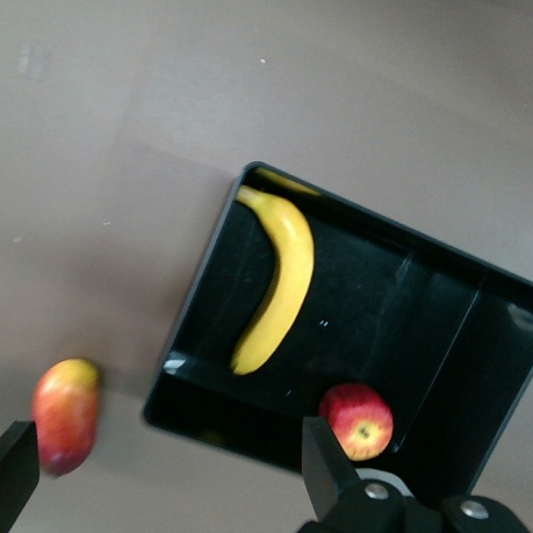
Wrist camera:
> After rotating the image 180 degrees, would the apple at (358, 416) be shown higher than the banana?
yes
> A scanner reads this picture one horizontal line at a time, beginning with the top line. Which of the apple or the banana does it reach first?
the banana
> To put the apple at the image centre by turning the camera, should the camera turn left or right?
right
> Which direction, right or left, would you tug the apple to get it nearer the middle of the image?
left
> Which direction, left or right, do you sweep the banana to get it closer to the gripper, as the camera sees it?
left
